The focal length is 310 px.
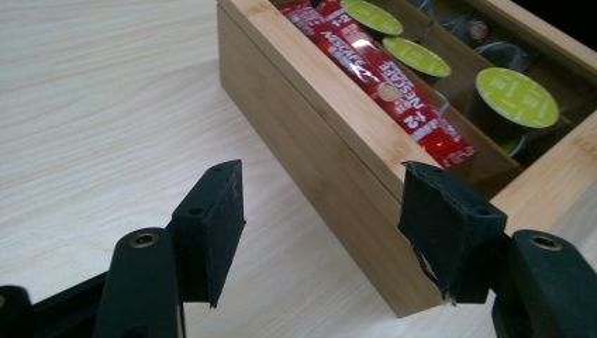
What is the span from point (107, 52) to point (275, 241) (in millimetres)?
229

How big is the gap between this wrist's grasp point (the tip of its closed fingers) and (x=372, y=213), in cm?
6.0

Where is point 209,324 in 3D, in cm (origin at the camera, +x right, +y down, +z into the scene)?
(-5.0, 8.6, 16.8)

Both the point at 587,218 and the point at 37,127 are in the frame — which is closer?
the point at 37,127

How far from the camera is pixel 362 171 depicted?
155 millimetres

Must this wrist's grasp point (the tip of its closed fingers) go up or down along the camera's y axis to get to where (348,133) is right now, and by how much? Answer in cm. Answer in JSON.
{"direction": "up", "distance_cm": 2.5}

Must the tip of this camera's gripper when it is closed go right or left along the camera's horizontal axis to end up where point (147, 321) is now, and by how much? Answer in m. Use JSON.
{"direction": "left", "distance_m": 0.033}

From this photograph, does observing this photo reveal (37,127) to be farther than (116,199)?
Yes

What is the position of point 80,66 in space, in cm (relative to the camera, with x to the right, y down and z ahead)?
(-18.5, -8.7, 25.8)

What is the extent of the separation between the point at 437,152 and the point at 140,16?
1.027ft

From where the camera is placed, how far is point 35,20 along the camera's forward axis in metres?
0.281

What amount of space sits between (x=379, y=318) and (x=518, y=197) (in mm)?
103

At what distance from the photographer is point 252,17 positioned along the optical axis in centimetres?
18.8

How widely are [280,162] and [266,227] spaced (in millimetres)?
52

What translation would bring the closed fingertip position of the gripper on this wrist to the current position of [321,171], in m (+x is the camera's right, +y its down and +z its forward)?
(0.005, -0.006, 0.075)

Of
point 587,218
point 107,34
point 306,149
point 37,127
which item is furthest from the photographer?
point 107,34

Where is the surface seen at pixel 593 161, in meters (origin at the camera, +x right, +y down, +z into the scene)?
(0.157, -0.004, 0.162)

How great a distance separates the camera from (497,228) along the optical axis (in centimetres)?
6.8

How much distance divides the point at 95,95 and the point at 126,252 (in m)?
0.234

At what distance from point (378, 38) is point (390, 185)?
0.132m

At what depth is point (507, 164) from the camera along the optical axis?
0.561ft

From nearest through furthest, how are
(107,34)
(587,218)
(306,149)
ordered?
(306,149), (587,218), (107,34)

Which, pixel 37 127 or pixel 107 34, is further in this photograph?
pixel 107 34

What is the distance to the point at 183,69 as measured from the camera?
0.904ft

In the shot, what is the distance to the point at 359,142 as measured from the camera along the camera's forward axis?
0.486 feet

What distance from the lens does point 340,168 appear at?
0.171 metres

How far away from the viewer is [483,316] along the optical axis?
195mm
